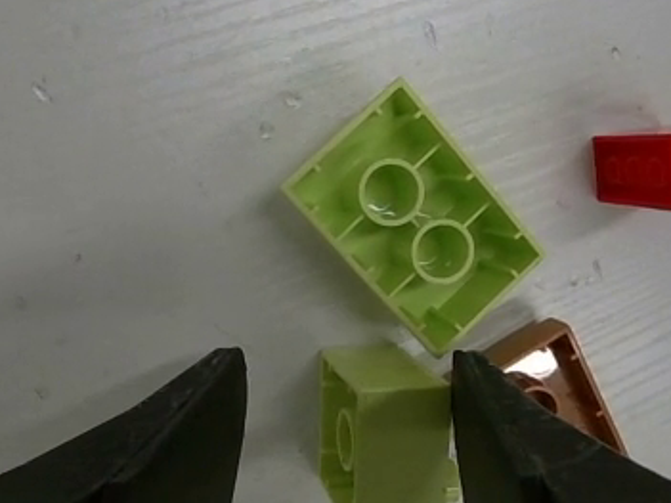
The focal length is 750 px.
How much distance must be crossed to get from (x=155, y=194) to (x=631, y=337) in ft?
0.391

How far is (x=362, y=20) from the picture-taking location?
162 millimetres

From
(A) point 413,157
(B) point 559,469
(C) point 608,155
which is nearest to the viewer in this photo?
(B) point 559,469

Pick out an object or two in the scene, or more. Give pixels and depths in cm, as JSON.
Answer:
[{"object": "bigger lime brick", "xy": [410, 217], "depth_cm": 14.6}, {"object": "small lime brick", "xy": [383, 442], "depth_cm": 14.1}, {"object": "orange-brown brick", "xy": [570, 379], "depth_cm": 17.2}]

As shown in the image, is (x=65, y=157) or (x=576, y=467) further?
(x=65, y=157)

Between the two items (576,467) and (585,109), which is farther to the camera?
(585,109)

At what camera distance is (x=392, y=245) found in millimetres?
150

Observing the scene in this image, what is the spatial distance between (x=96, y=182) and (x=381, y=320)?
0.068m

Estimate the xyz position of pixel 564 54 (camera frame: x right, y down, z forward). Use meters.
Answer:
(0.053, -0.045, 0.171)

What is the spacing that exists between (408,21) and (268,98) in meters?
0.035

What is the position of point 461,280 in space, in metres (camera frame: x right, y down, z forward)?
(0.026, 0.006, 0.154)

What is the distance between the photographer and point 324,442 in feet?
0.537

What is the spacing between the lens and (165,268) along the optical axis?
16.1cm

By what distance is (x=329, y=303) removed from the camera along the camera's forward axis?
0.551ft

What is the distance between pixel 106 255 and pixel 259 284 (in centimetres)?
3.2

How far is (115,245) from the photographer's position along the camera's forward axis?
0.519ft

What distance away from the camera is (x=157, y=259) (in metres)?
0.160

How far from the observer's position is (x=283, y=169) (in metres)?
0.163
